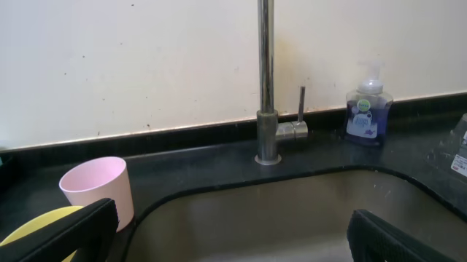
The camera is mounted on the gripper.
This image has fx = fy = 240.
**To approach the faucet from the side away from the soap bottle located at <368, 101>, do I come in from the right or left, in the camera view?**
Left.

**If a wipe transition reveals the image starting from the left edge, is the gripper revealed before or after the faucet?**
Before.

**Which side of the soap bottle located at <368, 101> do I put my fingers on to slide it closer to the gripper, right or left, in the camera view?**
Right.

